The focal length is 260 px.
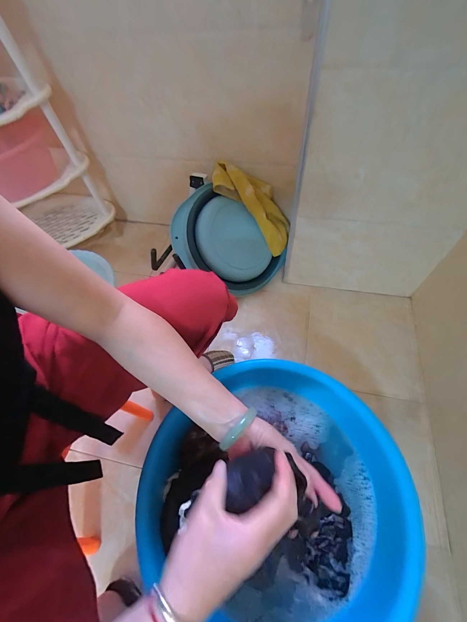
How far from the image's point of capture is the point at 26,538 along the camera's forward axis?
0.347m

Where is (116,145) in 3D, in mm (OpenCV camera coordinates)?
(-392, -556, 878)

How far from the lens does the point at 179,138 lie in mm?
810

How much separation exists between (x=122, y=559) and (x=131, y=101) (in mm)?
1190

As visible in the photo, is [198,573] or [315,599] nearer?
[198,573]

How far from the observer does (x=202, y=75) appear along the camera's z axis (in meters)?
0.661

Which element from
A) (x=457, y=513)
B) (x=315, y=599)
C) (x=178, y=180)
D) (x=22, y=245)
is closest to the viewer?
(x=22, y=245)

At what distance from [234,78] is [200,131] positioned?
162 mm

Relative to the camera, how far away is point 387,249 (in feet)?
2.305

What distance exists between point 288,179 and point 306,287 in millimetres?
355

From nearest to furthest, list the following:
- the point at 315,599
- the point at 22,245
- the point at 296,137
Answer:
1. the point at 22,245
2. the point at 315,599
3. the point at 296,137

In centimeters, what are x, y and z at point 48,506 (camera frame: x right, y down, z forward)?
(-28.0, 29.5, 39.5)

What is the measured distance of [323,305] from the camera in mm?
845

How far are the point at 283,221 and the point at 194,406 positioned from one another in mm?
732

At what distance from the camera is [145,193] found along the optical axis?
1000 millimetres

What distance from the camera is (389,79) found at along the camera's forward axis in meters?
0.416

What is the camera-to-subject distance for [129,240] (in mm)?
1129

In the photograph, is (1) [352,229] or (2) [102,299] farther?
(1) [352,229]

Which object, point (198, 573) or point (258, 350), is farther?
point (258, 350)

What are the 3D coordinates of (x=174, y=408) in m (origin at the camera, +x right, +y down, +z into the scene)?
(-0.125, 0.208, 0.556)

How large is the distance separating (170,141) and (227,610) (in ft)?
3.742

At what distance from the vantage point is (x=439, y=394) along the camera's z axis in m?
0.655

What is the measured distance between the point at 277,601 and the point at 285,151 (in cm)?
104.5
